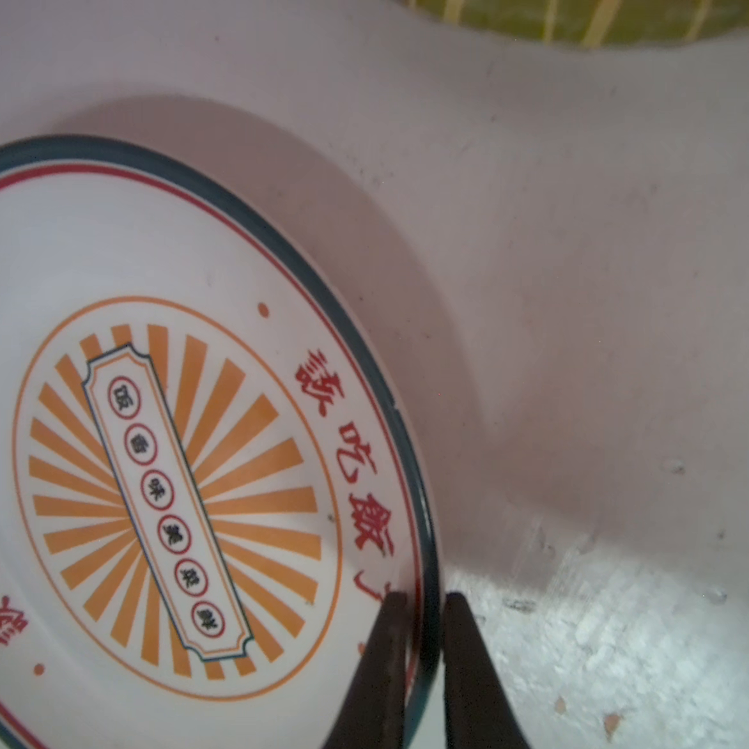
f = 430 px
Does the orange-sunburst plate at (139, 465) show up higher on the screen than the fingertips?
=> yes
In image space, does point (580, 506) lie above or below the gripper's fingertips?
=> above
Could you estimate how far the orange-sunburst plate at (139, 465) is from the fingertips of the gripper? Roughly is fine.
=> ~9 cm
